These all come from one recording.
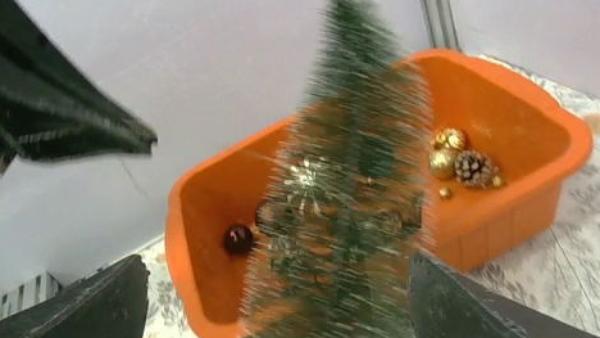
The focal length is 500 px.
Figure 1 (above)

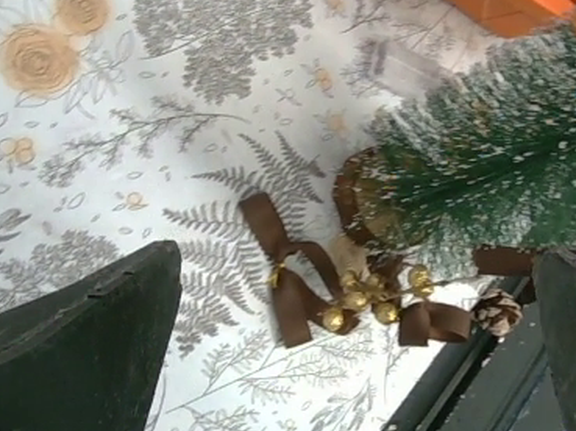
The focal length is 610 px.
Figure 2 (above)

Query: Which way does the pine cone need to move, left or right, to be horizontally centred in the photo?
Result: left
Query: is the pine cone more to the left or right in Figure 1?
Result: right
